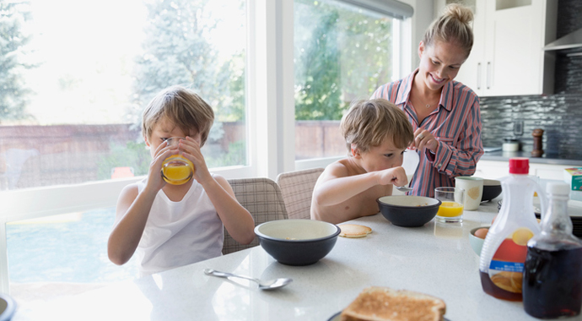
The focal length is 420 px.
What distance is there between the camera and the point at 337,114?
10.8 feet

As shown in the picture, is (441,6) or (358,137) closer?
(358,137)

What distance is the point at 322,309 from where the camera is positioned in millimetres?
671

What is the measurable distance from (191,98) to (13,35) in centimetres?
92

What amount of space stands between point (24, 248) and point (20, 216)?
16 cm

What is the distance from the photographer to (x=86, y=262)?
197 centimetres

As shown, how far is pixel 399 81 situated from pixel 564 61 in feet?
7.83

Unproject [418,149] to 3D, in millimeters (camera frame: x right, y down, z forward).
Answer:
(482, -40, 1572)

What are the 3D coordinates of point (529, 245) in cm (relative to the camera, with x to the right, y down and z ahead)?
(35, 12, 61)

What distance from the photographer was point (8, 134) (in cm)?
167

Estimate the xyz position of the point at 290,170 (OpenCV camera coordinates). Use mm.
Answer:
(-3, 65, 2814)

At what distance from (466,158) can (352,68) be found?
1.74 meters

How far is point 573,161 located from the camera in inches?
118

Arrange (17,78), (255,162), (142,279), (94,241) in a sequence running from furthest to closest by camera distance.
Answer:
1. (255,162)
2. (94,241)
3. (17,78)
4. (142,279)

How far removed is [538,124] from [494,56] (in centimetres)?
75

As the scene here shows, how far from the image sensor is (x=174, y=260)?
3.93ft

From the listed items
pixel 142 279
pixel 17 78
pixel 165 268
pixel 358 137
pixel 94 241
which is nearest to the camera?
pixel 142 279

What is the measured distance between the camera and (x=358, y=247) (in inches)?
39.3

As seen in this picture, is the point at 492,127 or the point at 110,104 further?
the point at 492,127

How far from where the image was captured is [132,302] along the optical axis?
705mm

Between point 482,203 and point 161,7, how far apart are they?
1.79 metres

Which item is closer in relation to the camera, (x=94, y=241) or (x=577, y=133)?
(x=94, y=241)

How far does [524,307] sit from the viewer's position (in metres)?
0.64
